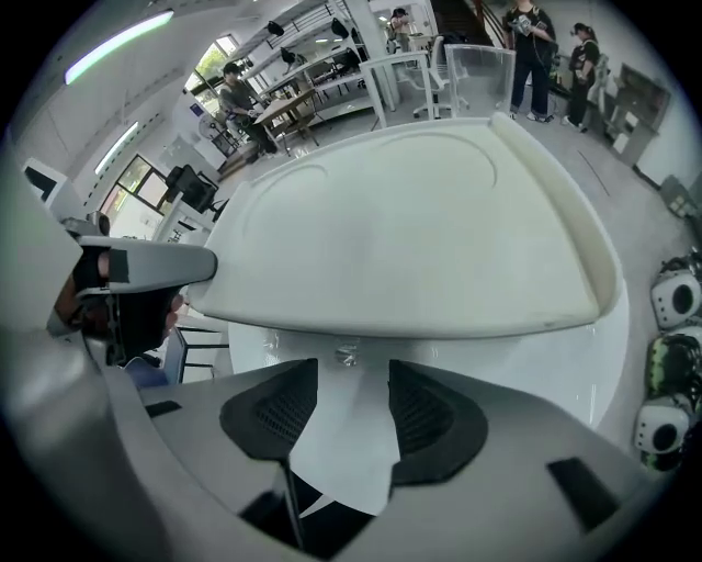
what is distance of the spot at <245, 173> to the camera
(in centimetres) 256.2 cm
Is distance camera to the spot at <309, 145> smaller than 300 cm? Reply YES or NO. YES
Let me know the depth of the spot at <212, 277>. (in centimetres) 11.3 cm
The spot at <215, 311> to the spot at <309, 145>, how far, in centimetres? 267.3 cm
